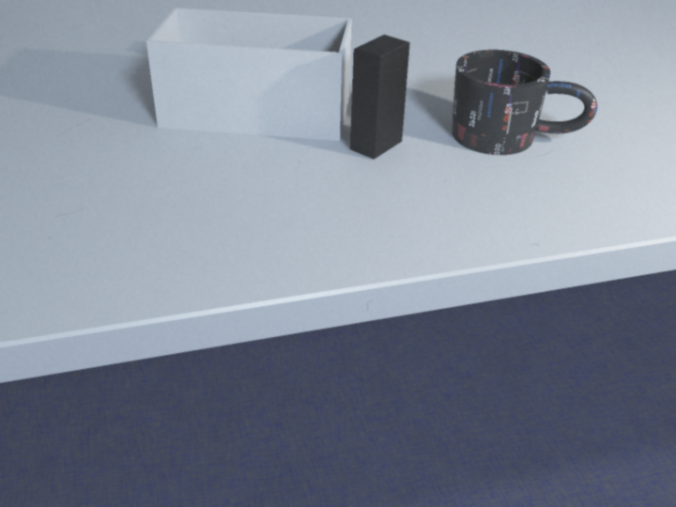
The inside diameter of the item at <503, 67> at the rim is 6.2 centimetres.
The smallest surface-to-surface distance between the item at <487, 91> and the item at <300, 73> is 8.6 centimetres.
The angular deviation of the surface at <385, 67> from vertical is 0°.
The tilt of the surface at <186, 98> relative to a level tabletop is 90°.
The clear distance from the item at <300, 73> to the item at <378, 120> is 1.6 centimetres.
